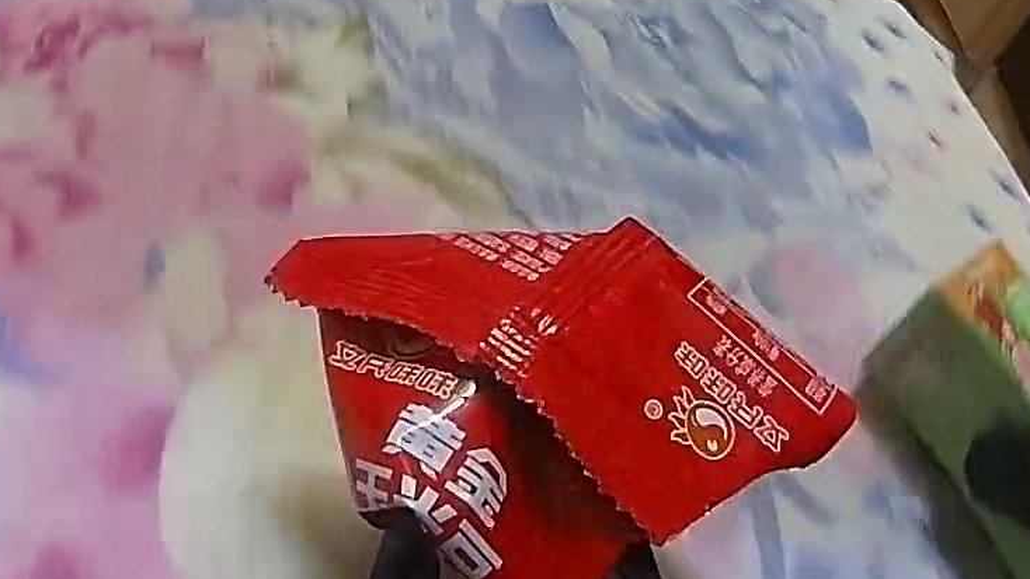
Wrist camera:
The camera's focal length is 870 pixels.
The breadth of the red snack wrapper at (559, 400) is about 61 millimetres.
In this image, the depth of the red snack wrapper at (559, 400) is roughly 103 millimetres.
The straight-line distance between the green carton at (980, 355) and the red snack wrapper at (559, 400) is 123 millimetres.
